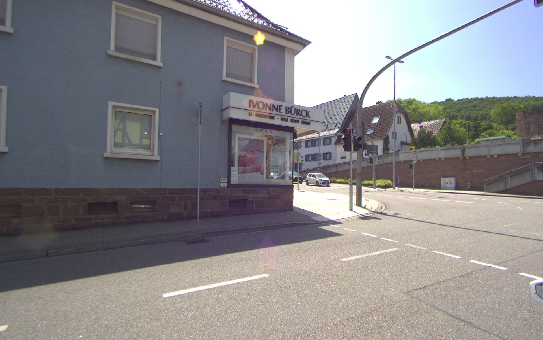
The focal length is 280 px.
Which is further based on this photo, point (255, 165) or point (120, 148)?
point (255, 165)

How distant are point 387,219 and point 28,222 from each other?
32.4ft

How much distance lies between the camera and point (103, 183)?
7532mm

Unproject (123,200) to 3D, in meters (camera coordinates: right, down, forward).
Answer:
(-4.19, 0.75, 7.78)

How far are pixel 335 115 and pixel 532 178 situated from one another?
3529 cm

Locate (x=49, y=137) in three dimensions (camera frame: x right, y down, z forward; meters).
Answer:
(-5.59, -0.83, 6.93)

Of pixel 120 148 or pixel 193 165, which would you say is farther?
pixel 193 165

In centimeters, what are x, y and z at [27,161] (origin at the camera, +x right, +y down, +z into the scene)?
(-593, -26, 671)

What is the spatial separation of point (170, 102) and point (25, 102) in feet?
11.1

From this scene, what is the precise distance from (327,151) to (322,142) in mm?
2014

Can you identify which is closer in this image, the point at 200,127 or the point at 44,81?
the point at 44,81

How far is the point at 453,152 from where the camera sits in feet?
103

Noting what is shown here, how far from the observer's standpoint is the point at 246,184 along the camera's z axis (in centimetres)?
989

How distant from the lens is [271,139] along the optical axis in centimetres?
1108

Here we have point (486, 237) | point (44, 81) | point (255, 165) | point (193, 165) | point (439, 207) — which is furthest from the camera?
point (439, 207)

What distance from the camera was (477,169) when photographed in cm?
2972

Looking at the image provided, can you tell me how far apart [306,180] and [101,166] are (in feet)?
93.6

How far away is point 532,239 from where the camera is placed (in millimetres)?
6287

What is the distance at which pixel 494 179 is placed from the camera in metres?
26.1

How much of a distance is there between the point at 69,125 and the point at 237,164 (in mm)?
5106

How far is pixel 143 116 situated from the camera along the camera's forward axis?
8.29m

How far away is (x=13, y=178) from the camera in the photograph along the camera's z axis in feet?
21.6

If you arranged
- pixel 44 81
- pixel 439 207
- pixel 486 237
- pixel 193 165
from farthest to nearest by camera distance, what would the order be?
pixel 439 207 > pixel 193 165 > pixel 44 81 > pixel 486 237
